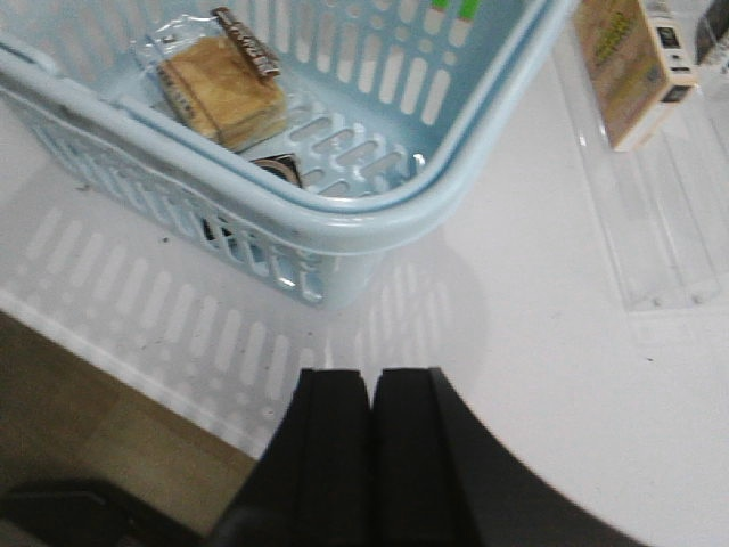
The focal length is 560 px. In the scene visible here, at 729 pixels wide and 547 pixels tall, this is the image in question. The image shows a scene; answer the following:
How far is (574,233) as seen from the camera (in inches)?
17.39

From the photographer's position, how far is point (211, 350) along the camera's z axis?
1.232 ft

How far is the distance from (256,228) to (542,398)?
0.249 m

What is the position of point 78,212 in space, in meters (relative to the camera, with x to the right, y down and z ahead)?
(-0.205, -0.035, 0.409)

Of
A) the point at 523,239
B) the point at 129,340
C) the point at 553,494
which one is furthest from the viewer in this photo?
the point at 523,239

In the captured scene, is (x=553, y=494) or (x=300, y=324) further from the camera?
(x=300, y=324)

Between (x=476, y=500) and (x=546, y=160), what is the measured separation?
437 millimetres

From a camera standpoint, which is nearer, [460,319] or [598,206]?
[460,319]

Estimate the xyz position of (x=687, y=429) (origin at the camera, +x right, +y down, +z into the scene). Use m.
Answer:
(0.220, 0.114, 0.381)

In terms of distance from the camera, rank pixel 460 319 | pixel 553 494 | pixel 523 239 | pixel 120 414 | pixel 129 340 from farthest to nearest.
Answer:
pixel 120 414
pixel 523 239
pixel 460 319
pixel 129 340
pixel 553 494

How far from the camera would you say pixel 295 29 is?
432 mm

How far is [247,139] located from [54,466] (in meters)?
0.904

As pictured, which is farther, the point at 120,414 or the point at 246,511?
the point at 120,414

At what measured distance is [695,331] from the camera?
414mm

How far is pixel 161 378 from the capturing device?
1.197 ft

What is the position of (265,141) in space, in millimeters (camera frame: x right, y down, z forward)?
(-75, -93, 443)

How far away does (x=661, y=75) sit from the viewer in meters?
0.405

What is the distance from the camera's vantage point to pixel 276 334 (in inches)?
15.13

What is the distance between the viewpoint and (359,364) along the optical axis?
382 mm

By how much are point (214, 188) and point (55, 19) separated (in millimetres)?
246

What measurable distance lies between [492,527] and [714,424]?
39.7cm

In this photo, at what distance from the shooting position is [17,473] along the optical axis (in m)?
1.019
